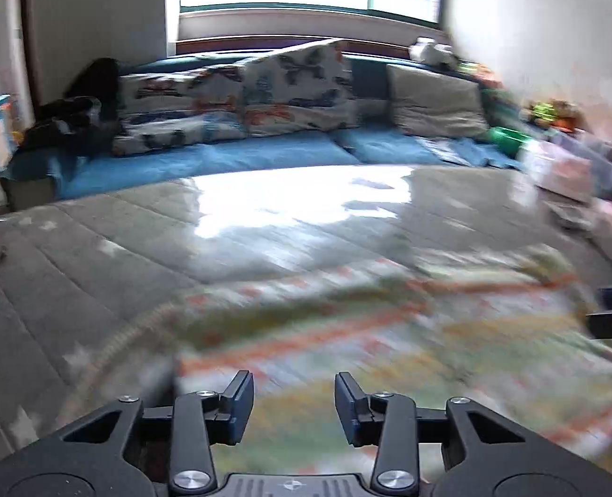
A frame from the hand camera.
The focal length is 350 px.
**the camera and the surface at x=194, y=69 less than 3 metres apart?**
Yes

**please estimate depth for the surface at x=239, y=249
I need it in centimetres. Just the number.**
28.3

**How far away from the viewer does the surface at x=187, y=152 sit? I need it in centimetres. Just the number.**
132.5

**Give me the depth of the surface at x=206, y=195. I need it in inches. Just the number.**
14.1

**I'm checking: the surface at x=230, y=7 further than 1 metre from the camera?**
Yes

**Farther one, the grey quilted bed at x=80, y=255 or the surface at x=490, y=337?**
grey quilted bed at x=80, y=255

